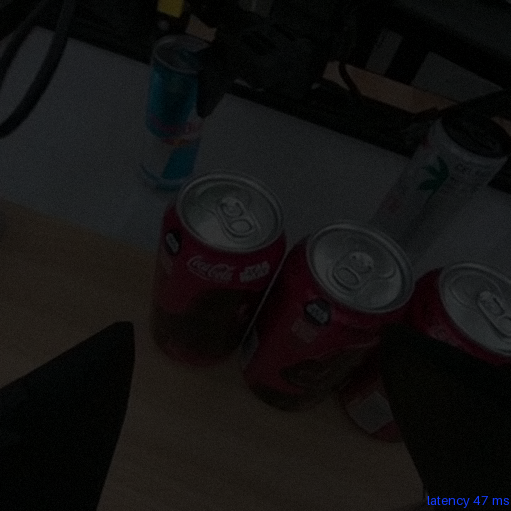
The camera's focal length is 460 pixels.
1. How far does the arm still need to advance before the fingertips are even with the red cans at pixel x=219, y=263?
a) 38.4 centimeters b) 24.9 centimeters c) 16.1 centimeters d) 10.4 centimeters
d
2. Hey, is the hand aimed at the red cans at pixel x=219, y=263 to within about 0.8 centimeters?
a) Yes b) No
b
